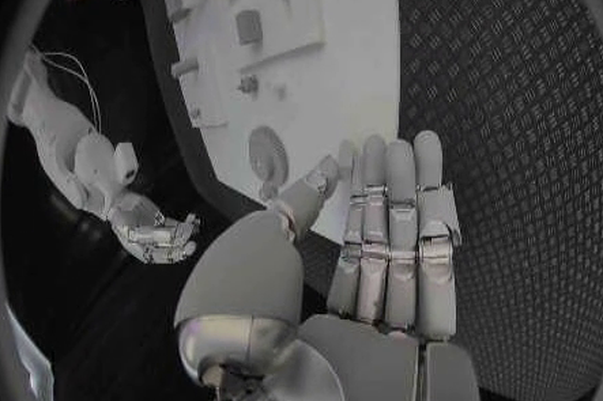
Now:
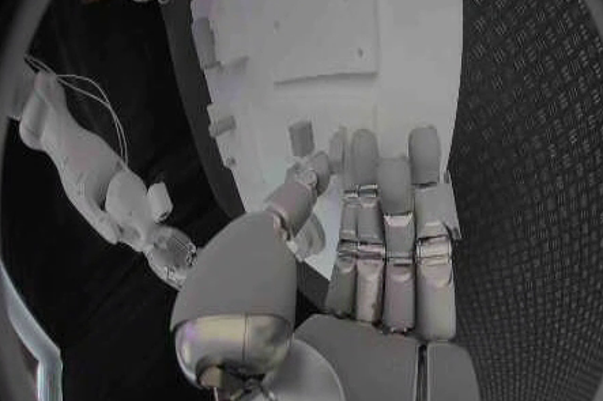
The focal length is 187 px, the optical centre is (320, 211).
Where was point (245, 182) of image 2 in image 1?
[212, 135]
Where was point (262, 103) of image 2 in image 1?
[220, 30]
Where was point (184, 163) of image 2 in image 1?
[163, 154]
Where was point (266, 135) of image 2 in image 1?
[224, 61]
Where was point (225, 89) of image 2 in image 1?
[191, 38]
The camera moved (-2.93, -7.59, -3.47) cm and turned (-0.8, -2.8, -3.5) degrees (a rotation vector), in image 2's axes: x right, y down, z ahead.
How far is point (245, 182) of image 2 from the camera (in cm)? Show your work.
Same point in image 1: (212, 135)
Lens distortion: too large to triangulate
Depth by eye ≈ 31.5 cm
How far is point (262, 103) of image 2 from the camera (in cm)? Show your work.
Same point in image 1: (220, 30)
Lens distortion: too large to triangulate
Depth by eye ≈ 19.2 cm
